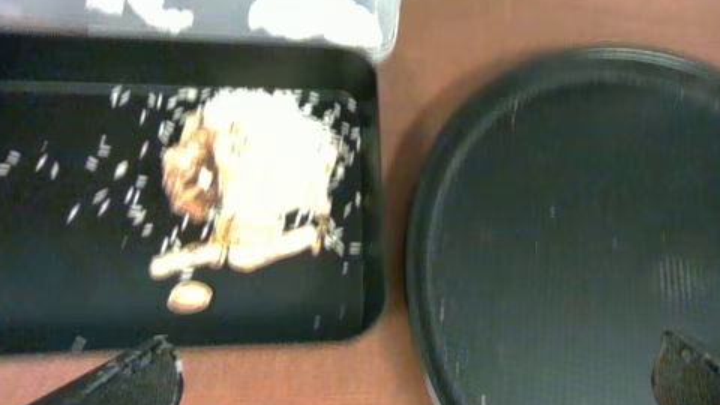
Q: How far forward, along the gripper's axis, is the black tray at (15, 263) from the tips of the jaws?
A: 14.6 cm.
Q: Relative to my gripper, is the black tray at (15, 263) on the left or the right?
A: Left.
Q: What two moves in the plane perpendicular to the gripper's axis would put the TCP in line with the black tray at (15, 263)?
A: Left: 22.0 cm and down: 7.9 cm.
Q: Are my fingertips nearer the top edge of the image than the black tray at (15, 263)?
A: No.
